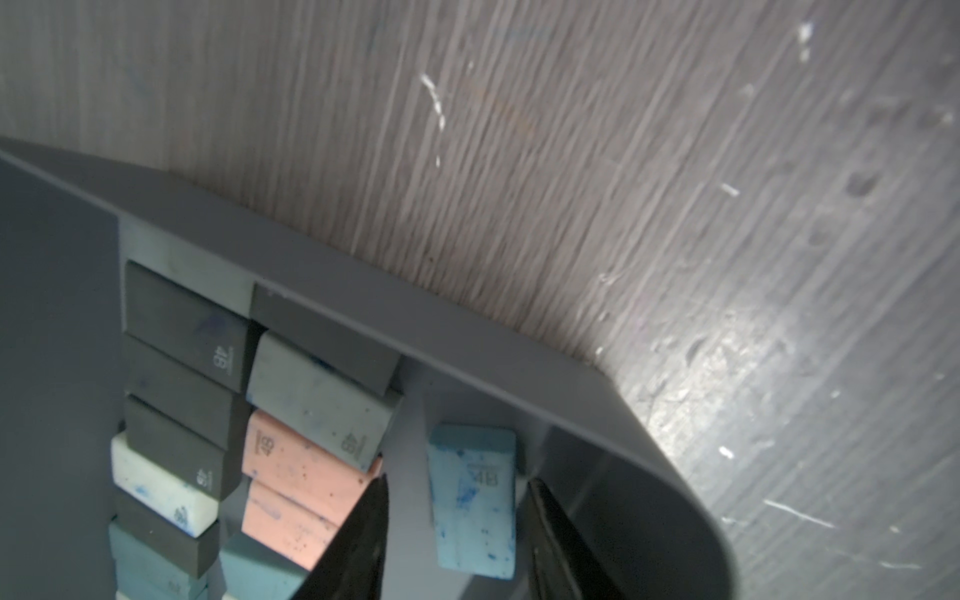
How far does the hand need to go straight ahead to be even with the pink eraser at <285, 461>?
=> 0.6 in in the pointing direction.
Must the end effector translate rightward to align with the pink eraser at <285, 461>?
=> no
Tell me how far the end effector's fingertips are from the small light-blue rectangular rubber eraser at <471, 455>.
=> Roughly 0.4 in.
